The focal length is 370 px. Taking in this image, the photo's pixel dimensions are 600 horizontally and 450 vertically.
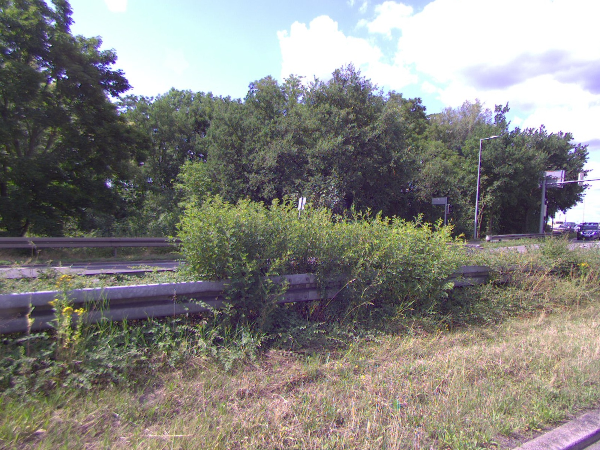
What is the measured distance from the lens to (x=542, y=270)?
594 cm

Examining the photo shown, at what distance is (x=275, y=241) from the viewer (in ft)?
12.9

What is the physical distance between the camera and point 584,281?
6.82 metres

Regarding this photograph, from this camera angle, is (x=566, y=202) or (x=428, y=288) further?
(x=566, y=202)

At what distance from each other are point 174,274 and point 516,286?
5299mm

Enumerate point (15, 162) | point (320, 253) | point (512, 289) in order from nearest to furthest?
point (320, 253) < point (512, 289) < point (15, 162)

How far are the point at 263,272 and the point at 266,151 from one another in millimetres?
18863

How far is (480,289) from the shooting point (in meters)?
5.17

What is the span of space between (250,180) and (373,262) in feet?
69.5

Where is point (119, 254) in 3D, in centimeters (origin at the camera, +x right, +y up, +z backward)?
(-637, -102, -1304)

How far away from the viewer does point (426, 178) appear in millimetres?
29065

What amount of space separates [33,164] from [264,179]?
12.2 m

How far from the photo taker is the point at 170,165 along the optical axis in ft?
129

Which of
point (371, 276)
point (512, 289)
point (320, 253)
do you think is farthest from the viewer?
point (512, 289)

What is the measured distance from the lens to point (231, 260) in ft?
11.5

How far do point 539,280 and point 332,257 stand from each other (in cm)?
395

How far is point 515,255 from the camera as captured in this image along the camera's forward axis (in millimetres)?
6359

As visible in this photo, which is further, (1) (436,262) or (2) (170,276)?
(1) (436,262)

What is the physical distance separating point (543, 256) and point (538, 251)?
650mm

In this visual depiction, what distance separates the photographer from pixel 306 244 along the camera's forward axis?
4.25 m

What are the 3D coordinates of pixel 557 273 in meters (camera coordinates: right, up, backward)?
(4.94, -0.89, -7.04)

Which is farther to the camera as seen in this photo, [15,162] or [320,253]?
[15,162]

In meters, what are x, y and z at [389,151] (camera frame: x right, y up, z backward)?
(5.32, 4.19, -21.88)
